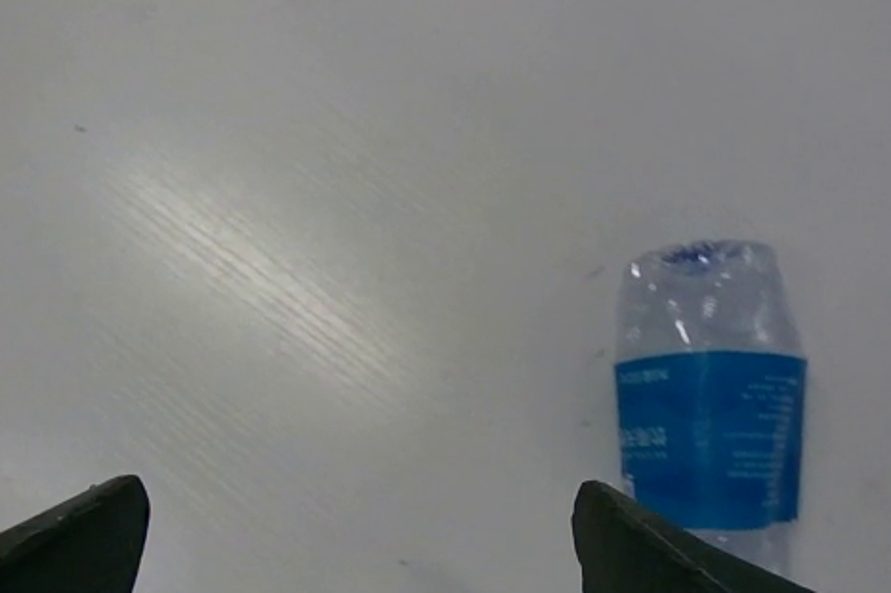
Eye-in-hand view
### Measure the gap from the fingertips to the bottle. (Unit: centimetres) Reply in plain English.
The gap is 16.9 centimetres.

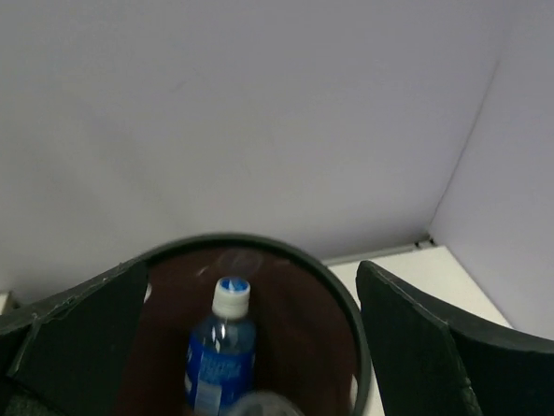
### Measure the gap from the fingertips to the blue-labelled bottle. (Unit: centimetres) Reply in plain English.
The gap is 17.2 centimetres.

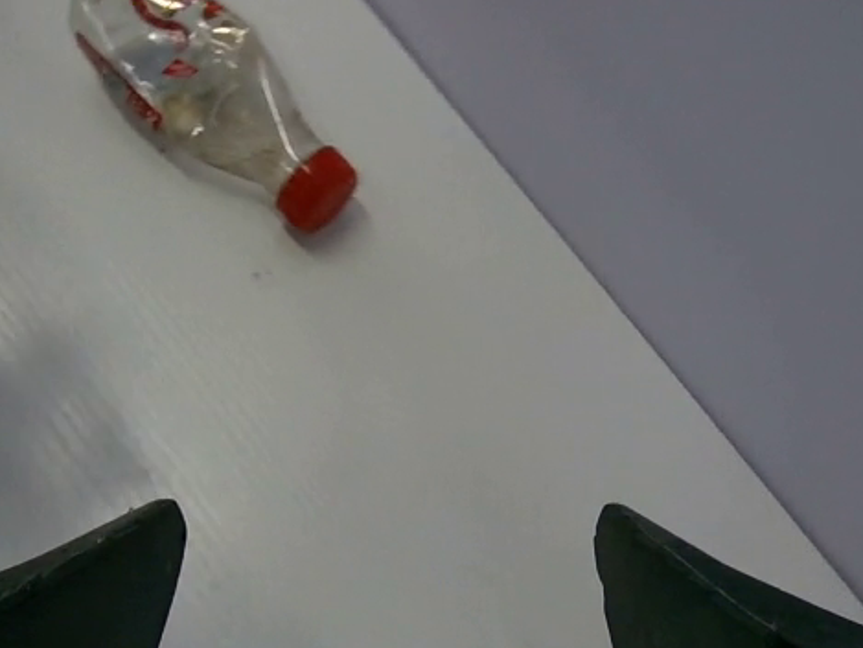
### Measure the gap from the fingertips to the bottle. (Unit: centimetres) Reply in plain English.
The gap is 27.3 centimetres.

